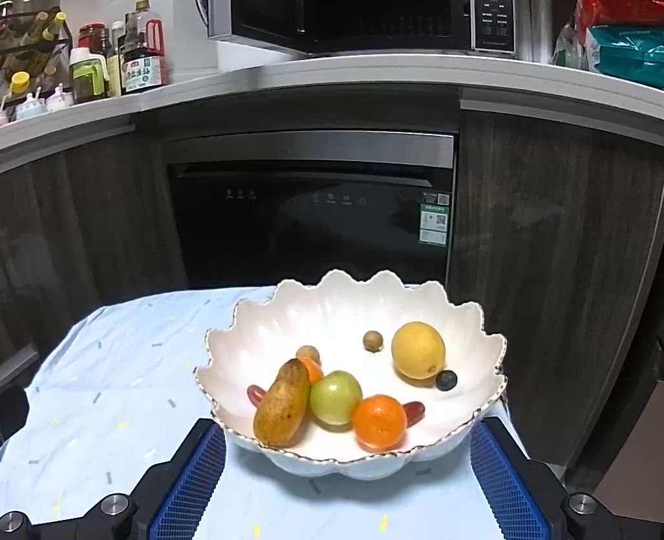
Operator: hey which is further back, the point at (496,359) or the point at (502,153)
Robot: The point at (502,153)
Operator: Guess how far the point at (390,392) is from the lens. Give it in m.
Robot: 0.38 m
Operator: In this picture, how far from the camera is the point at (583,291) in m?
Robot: 0.52 m
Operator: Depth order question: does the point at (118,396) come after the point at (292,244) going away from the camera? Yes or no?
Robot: No
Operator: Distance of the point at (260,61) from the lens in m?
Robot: 0.85 m
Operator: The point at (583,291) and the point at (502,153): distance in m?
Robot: 0.24 m
